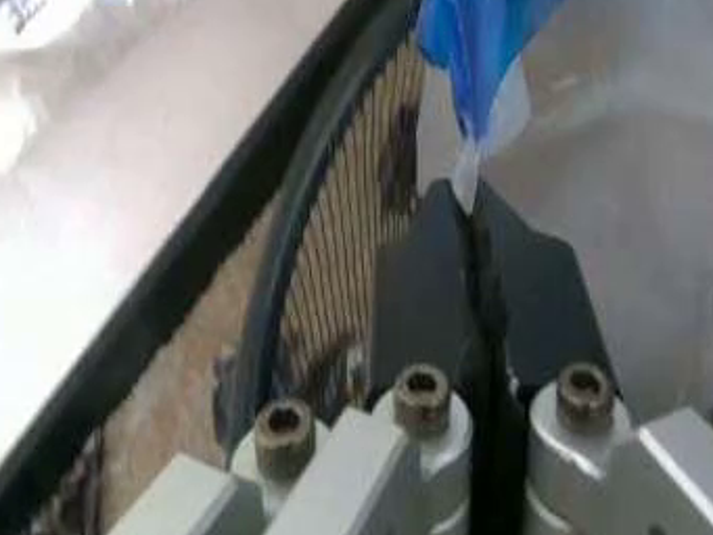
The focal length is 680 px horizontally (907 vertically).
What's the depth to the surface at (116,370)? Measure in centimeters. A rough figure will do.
47 cm from the camera.
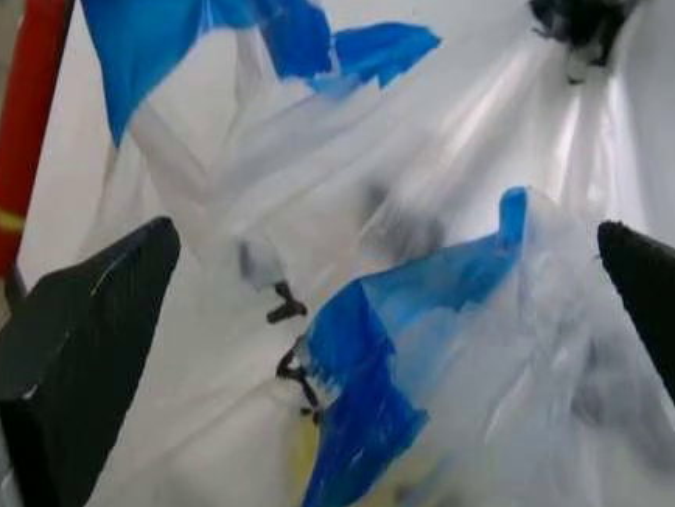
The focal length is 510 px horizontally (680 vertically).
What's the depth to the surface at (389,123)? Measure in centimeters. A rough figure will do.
37 cm from the camera.
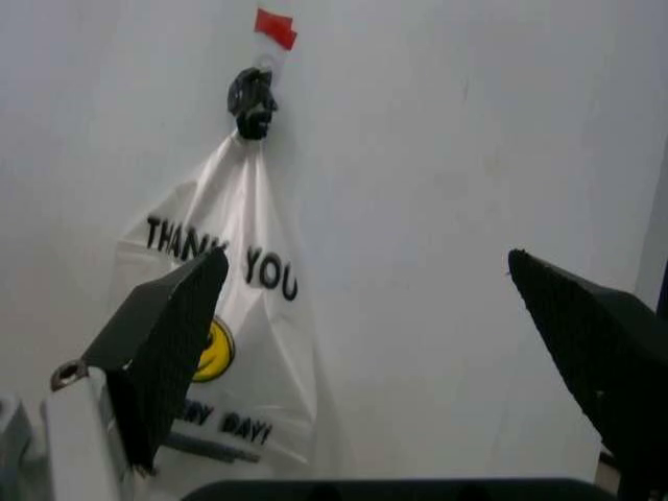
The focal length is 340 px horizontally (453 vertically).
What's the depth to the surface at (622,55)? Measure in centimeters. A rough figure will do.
42 cm from the camera.
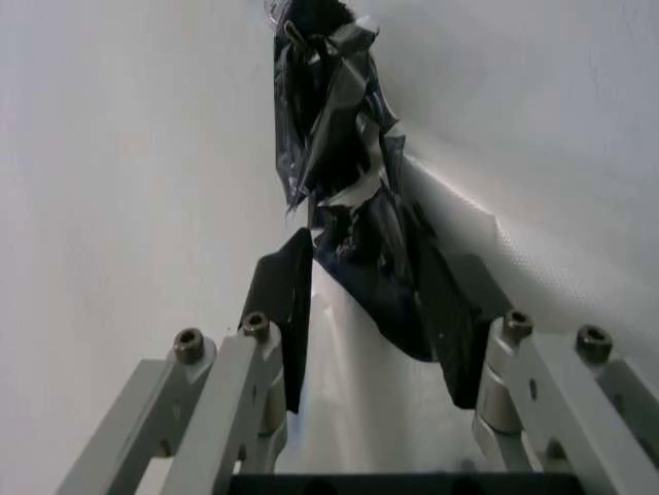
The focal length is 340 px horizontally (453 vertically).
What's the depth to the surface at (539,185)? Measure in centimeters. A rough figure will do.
13 cm from the camera.
